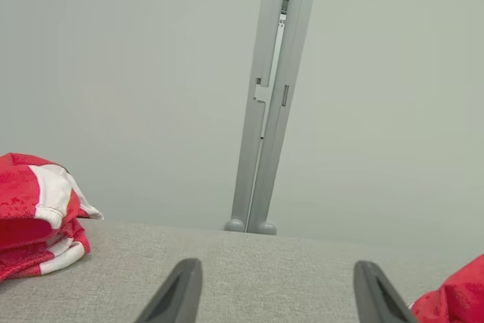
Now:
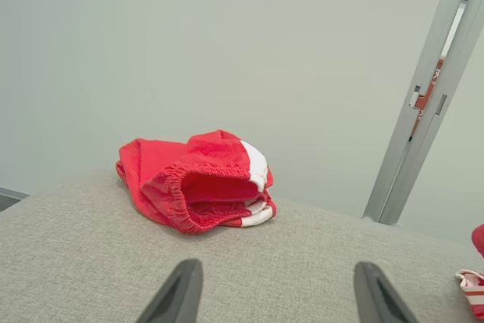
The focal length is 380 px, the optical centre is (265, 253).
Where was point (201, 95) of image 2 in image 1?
[17, 109]
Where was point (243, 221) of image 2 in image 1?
[42, 268]
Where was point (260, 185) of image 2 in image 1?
[54, 221]
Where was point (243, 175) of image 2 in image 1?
[25, 213]
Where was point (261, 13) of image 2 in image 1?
[70, 10]
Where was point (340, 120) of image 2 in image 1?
[185, 122]
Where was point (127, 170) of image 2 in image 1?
out of view
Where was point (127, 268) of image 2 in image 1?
out of view
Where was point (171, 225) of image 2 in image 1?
out of view
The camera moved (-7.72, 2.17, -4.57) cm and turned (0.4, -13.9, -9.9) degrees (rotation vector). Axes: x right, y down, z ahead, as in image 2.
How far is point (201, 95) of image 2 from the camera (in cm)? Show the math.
Match in image 1: (17, 109)
Lens distortion: too large to triangulate
Depth: about 73.0 cm
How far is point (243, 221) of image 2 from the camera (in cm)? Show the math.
Match in image 1: (42, 268)
Lens distortion: small
With the camera's turn undone = (42, 268) rotated by (-0.4, 13.9, 9.9) degrees = (152, 242)
Disparity in x = 152 - 243 = -91 px
Pixels from centre = 152 - 265 = -113 px
Depth = (focal length * move right - pixels from centre * move ahead) / disparity = (380 * (-7.72) - (-113) * (-4.57)) / (-91) = (-2933.6 - 516.41) / (-91) = -3450.01 / (-91) = 37.9 cm
